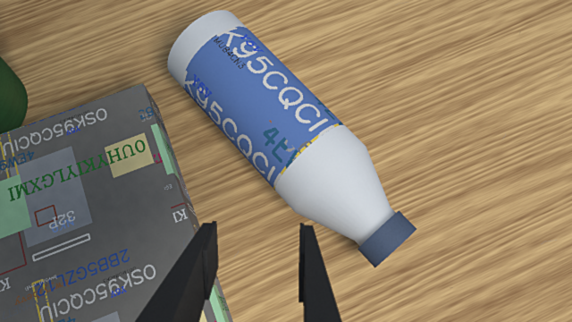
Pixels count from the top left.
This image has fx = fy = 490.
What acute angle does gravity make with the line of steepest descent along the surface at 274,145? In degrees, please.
57
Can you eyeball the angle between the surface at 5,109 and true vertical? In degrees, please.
4
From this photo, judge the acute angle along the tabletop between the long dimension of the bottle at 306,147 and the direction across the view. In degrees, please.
49
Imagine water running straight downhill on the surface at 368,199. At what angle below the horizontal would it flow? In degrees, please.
25
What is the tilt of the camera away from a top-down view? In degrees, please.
19
